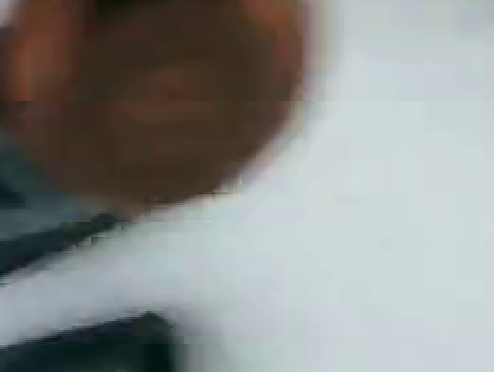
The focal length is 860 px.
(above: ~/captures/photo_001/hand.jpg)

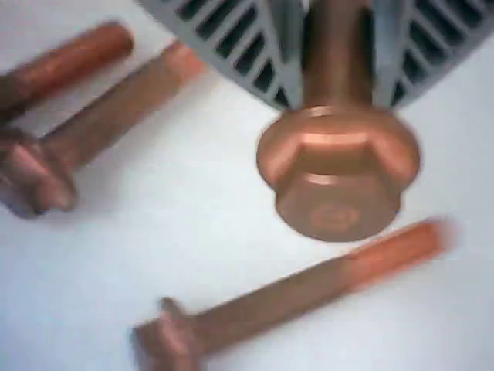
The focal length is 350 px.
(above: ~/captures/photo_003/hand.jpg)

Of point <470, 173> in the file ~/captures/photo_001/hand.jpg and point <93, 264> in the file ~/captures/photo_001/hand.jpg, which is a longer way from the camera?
Between point <470, 173> in the file ~/captures/photo_001/hand.jpg and point <93, 264> in the file ~/captures/photo_001/hand.jpg, the object deeper in the scene is point <470, 173> in the file ~/captures/photo_001/hand.jpg.

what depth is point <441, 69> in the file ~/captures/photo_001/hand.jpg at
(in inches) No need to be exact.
From the lens, point <441, 69> in the file ~/captures/photo_001/hand.jpg is about 11 inches away.

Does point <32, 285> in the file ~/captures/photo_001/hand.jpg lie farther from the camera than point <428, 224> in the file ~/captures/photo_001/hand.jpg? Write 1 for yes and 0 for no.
0

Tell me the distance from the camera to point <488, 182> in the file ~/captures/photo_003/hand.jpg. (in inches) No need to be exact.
The camera is separated from point <488, 182> in the file ~/captures/photo_003/hand.jpg by 7 inches.

